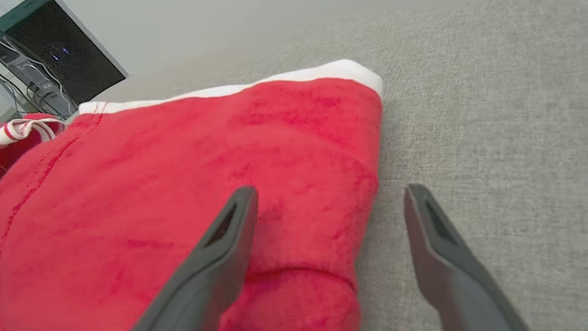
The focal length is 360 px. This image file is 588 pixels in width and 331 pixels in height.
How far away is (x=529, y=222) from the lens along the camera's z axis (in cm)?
10.9

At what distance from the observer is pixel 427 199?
0.10m

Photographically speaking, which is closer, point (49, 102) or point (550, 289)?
point (550, 289)

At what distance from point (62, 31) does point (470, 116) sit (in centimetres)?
192.0

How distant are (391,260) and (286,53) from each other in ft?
0.72

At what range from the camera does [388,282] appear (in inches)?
4.70

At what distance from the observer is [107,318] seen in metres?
0.12

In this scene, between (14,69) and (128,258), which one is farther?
(14,69)

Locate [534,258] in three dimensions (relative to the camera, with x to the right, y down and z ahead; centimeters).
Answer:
(7.1, 2.8, 10.2)

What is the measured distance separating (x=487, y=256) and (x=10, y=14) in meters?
1.89

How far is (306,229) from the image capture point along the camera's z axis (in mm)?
106

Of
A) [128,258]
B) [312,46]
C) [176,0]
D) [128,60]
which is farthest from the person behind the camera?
[128,60]

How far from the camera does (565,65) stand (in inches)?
5.74

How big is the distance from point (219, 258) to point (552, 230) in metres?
0.10

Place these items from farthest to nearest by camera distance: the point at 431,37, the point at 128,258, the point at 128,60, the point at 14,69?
the point at 14,69
the point at 128,60
the point at 431,37
the point at 128,258

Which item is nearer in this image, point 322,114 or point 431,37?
point 322,114

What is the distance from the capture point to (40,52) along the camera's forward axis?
1.57 meters

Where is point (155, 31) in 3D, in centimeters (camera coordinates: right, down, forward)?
(-31.4, -30.6, 85.8)

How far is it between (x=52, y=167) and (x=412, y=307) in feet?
0.53

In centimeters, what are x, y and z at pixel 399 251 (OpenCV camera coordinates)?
(3.7, 3.0, 12.5)

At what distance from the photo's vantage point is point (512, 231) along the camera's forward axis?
0.361 ft

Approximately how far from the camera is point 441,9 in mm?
239

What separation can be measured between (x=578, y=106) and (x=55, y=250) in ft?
0.66
